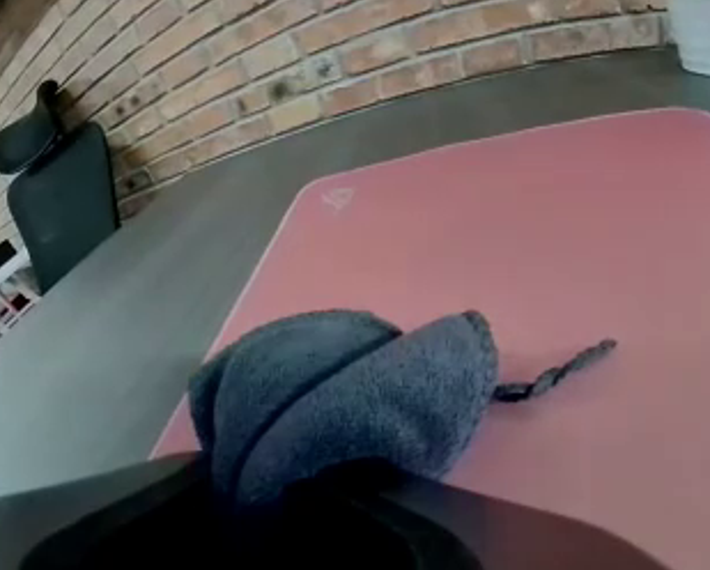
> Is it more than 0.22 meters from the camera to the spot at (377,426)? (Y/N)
N
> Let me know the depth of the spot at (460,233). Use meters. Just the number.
0.216
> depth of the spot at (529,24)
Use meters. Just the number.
0.470
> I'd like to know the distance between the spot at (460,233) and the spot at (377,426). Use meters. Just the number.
0.156
